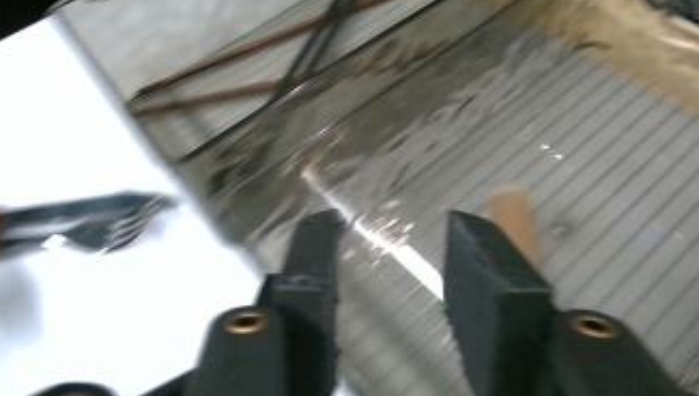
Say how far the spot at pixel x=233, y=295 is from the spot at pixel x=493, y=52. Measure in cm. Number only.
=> 18.8
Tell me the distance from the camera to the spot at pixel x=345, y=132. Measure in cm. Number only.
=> 23.6
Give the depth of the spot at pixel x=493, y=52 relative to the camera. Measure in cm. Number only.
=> 25.6
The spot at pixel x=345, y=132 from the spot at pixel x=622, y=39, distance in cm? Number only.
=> 18.0
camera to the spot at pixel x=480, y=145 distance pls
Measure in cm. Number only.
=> 26.5
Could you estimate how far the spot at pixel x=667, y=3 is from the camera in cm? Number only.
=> 25.4
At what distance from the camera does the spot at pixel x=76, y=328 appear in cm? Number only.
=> 23.5
